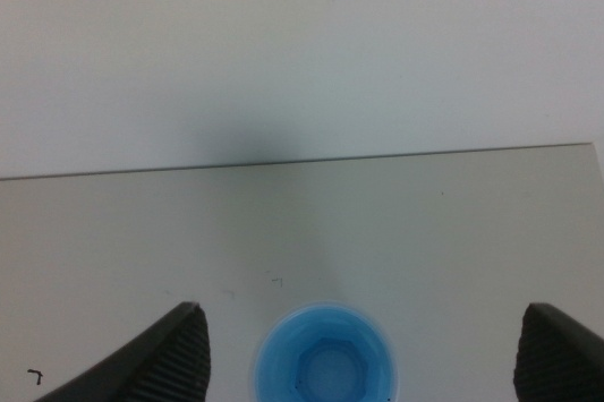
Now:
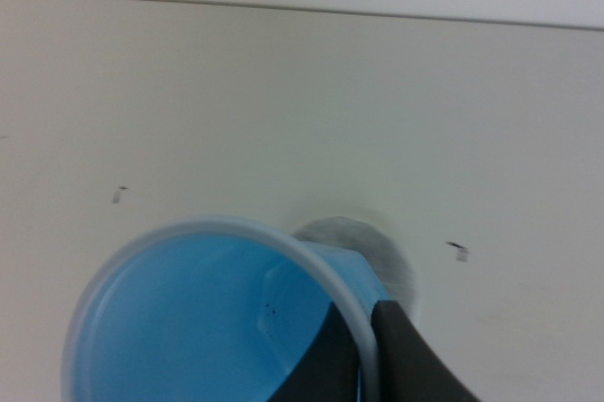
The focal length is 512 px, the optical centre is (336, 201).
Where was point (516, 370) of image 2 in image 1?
out of view
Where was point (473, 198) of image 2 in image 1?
[42, 324]
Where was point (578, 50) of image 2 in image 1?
[117, 188]
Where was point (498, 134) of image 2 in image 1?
[60, 265]
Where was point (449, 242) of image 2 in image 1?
[25, 367]
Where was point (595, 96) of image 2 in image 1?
[131, 222]
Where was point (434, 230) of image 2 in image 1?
[12, 359]
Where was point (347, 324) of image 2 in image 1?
on the gripper
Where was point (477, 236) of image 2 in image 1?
[47, 355]
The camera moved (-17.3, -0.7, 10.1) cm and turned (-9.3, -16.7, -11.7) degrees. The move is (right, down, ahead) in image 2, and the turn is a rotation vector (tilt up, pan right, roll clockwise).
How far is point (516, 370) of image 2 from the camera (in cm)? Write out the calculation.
Match in image 1: out of view, so can't triangulate
Estimated depth ≈ 26.9 cm
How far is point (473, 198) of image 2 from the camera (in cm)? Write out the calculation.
Match in image 1: (42, 324)
Lens distortion: small
Corrected for the turn = (42, 324) rotated by (9.3, 16.7, 11.7) degrees = (211, 190)
Disparity in x = 211 − 473 = -262 px
Pixels from centre = 211 − 336 = -125 px
Depth = (focal length × move right − pixels from centre × move ahead) / disparity = (512 × (-17.3) − (-125) × 10.1) / (-262) = (-8857.6 − (-1262.5)) / (-262) = -7595.1 / (-262) = 29.0 cm
